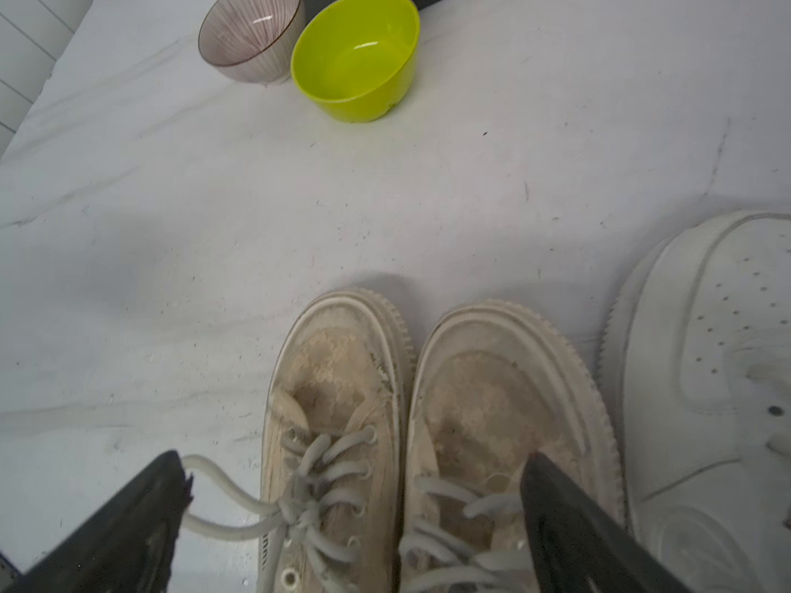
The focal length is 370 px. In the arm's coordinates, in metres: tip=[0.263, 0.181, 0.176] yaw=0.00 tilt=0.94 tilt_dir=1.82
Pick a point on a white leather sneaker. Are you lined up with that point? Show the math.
White leather sneaker: at (757, 366)
Spot straight below the gripper: (423, 461)
Offset right in the image ≈ 0.137 m
Offset up in the image ≈ 0.033 m
Image right, in the arm's axes = (cos(yaw), sin(yaw)) = (cos(0.00), sin(0.00)) = (1.000, 0.000)
Image up, in the arm's axes = (-sin(yaw), cos(yaw)) = (0.000, 1.000)
Move = offset right × image right + offset up × image up = 0.137 × (1.000, 0.000) + 0.033 × (0.000, 1.000) = (0.137, 0.033) m
Goal = tip + move = (0.263, 0.181) + (0.137, 0.033) = (0.400, 0.214) m
Distance to move = √(0.137² + 0.033²) = 0.141 m
Lined up (within 0.02 m)? 0.141 ≥ 0.02, so no
